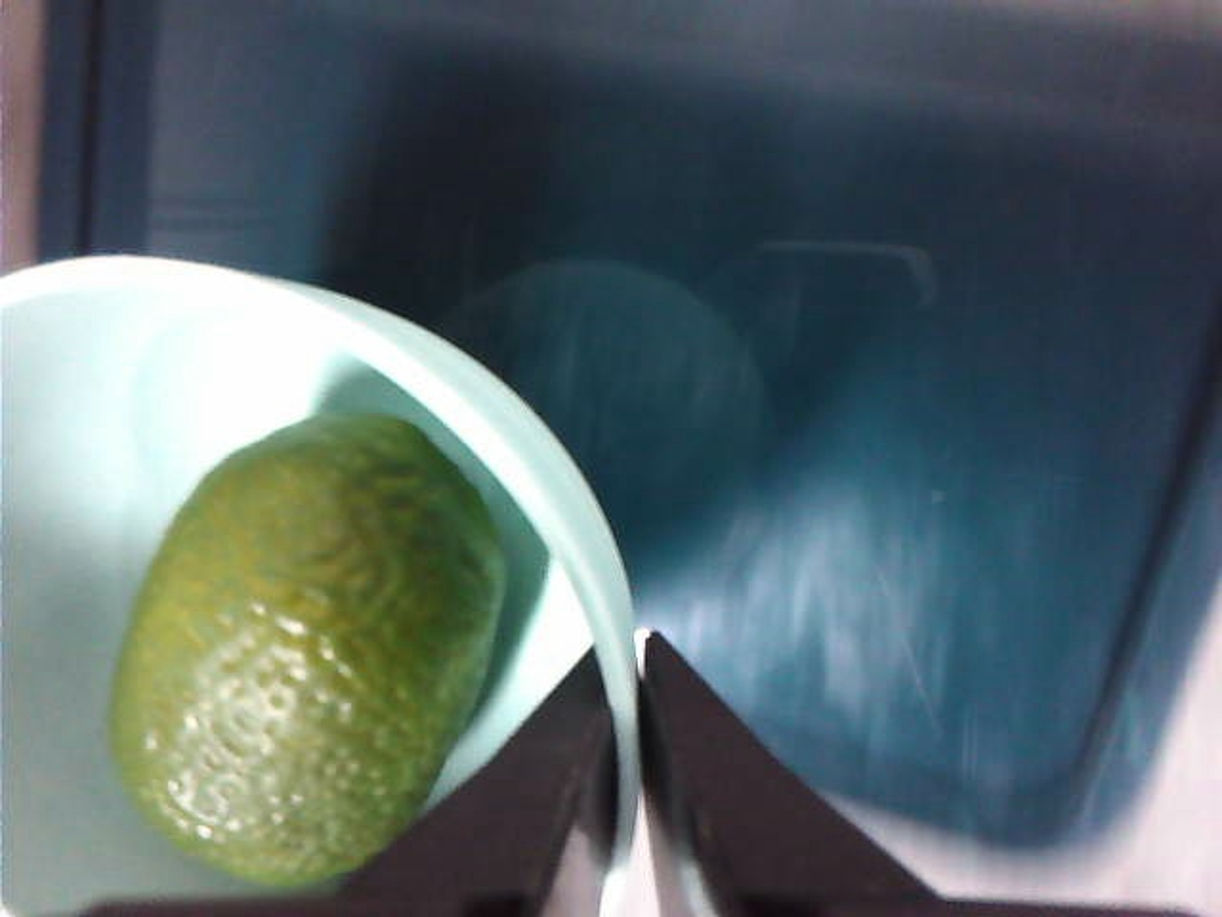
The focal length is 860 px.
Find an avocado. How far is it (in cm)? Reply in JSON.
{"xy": [306, 650], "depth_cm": 11.3}
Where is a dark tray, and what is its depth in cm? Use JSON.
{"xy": [915, 480], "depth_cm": 17.5}
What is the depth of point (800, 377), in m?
0.18
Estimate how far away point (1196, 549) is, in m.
0.16
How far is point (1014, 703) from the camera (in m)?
0.18
